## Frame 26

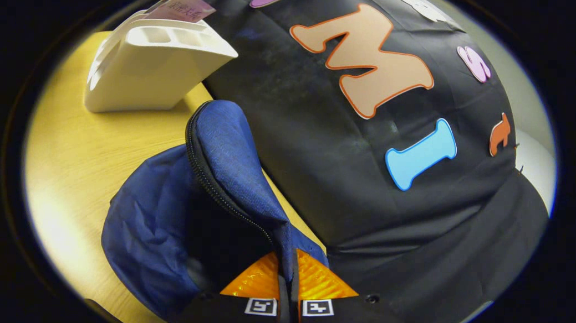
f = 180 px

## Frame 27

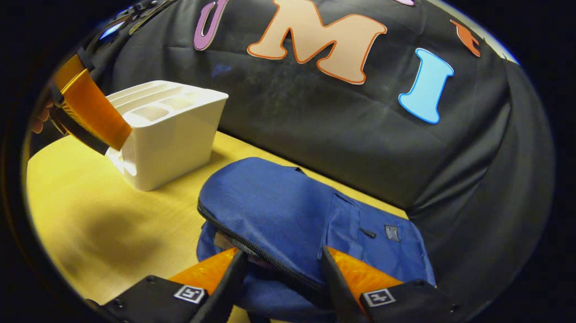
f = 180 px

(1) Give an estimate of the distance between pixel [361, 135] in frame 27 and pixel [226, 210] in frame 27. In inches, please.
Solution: Best guess: 17.6 in.
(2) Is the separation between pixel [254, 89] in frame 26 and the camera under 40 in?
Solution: yes
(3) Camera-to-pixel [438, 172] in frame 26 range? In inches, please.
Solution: I'd say 17.0 in.
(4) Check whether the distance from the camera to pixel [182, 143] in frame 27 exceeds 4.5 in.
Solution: yes
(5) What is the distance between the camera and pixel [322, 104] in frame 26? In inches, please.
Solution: It's roughly 16.8 in from the lens.
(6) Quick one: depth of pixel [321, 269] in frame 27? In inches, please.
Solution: Looks like 4.5 in.
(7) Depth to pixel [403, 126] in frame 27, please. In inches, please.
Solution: Maybe 17.2 in.
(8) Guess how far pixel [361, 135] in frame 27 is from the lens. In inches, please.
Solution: Approximately 18.8 in.
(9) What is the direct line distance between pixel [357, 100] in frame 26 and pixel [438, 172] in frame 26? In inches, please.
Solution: Looks like 15.3 in.
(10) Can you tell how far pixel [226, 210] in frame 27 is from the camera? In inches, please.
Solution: Depth: 5.7 in.
